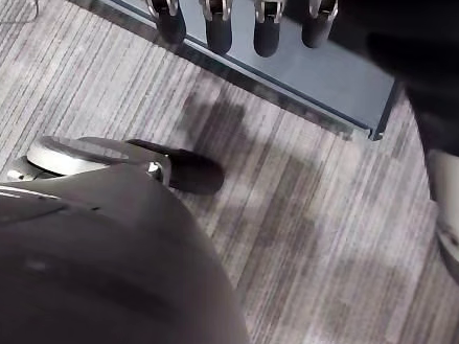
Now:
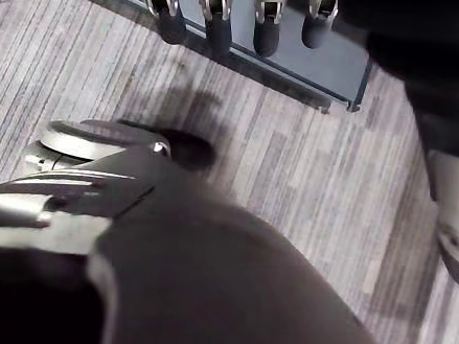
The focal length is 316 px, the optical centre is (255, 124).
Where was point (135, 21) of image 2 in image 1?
[152, 42]
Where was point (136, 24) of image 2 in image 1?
[153, 45]
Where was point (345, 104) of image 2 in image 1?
[366, 131]
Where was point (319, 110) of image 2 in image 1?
[340, 136]
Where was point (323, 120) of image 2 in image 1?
[344, 147]
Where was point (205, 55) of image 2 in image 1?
[221, 76]
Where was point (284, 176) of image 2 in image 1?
[300, 205]
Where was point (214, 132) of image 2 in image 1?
[227, 155]
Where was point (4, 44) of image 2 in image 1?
[27, 62]
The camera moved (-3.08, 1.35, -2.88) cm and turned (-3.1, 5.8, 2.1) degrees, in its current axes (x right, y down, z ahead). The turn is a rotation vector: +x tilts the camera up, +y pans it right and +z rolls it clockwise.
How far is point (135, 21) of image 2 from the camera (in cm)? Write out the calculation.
In image 1: (152, 42)
Lens distortion: small
Corrected for the turn = (152, 42) rotated by (3.1, -5.8, -2.1) degrees = (110, 24)
Parallax in x = 110 − 135 = -25 px
Pixels from centre = 110 − 255 = -145 px
Depth = (focal length × move right − pixels from centre × move ahead) / parallax = (316 × (-3.08) − (-145) × (-2.88)) / (-25) = (-973.28 − 417.6) / (-25) = -1390.88 / (-25) = 55.6 cm
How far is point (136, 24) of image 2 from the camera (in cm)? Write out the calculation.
In image 1: (153, 45)
Lens distortion: small
Corrected for the turn = (153, 45) rotated by (3.1, -5.8, -2.1) degrees = (111, 28)
Parallax in x = 111 − 136 = -25 px
Pixels from centre = 111 − 255 = -144 px
Depth = (focal length × move right − pixels from centre × move ahead) / parallax = (316 × (-3.08) − (-144) × (-2.88)) / (-25) = (-973.28 − 414.72) / (-25) = -1388 / (-25) = 55.5 cm
